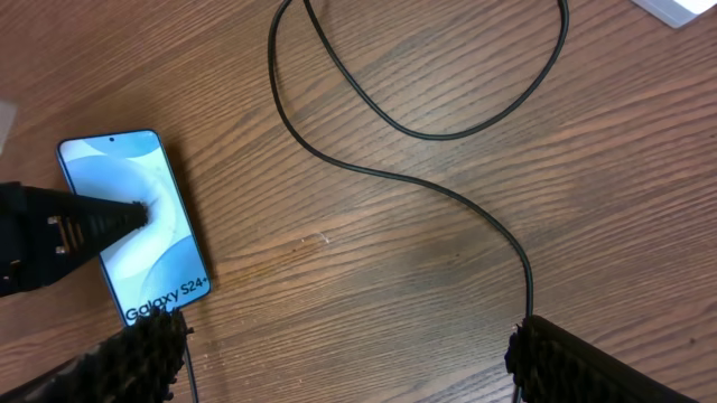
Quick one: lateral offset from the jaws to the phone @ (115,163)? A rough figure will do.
left: 19 cm
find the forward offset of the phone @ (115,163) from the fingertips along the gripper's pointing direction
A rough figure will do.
20 cm
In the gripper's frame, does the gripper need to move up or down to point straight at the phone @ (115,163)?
down
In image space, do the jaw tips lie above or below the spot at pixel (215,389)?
above
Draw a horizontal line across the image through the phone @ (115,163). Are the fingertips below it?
yes
